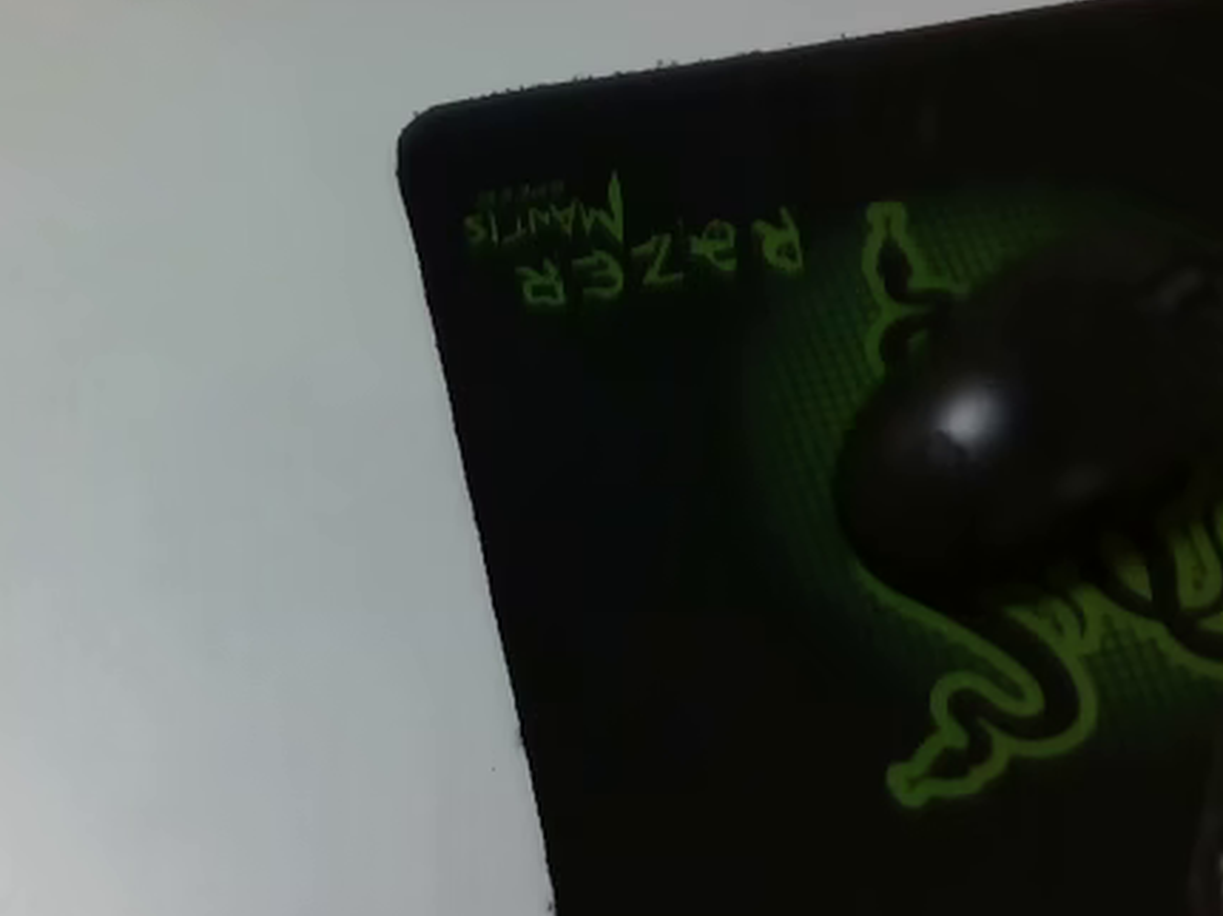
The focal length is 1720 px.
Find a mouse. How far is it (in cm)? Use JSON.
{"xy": [1104, 382], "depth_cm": 36.2}
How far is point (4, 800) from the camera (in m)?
0.362
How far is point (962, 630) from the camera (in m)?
0.372
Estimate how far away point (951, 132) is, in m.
0.444
